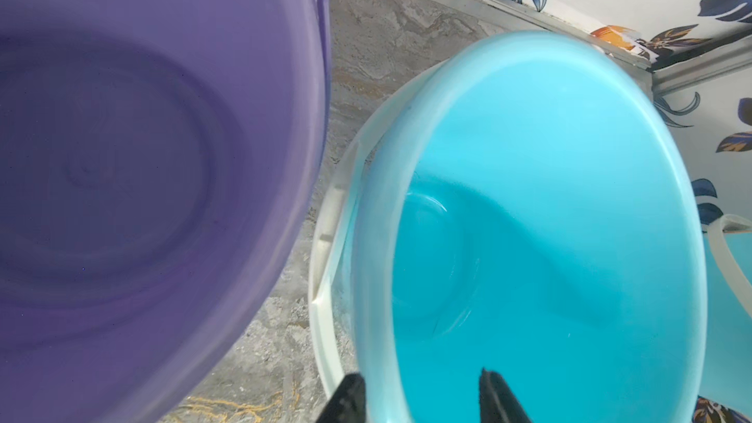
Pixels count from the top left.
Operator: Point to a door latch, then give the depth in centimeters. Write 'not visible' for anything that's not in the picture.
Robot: not visible
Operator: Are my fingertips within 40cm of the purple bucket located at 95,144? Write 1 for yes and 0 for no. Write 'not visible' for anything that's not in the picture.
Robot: 1
